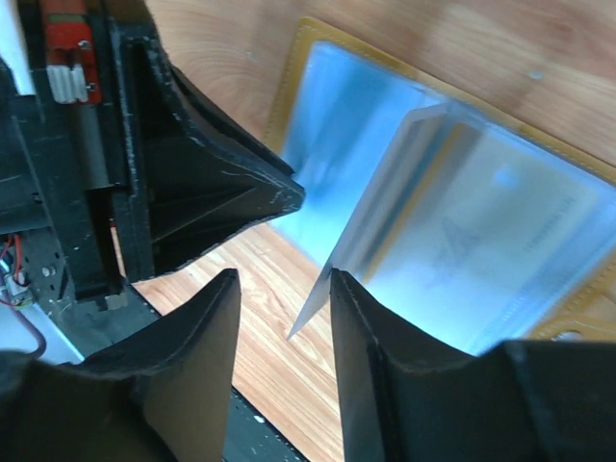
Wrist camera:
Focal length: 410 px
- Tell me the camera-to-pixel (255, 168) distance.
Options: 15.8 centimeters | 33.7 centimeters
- 15.8 centimeters
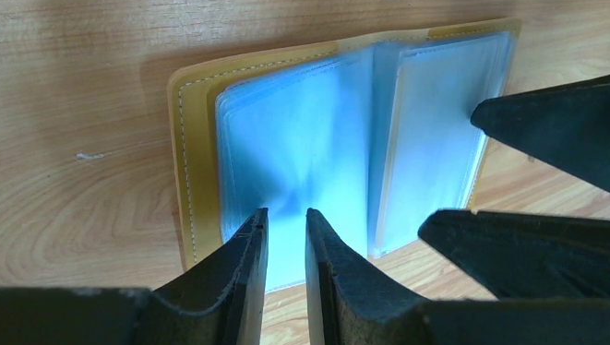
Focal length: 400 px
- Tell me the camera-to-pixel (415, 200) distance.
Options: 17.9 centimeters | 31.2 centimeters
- 17.9 centimeters
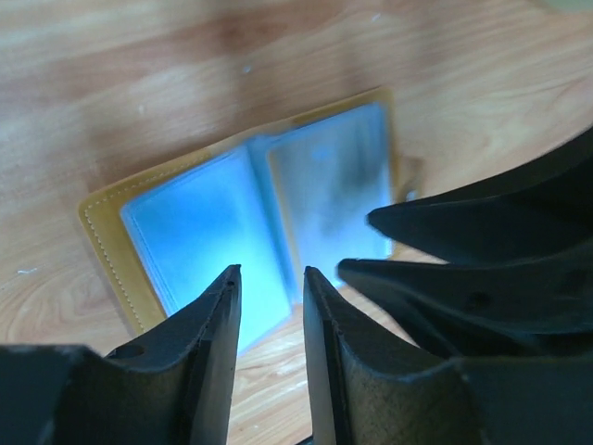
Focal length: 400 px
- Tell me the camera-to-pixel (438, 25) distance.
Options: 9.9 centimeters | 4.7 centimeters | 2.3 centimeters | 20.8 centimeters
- 20.8 centimeters
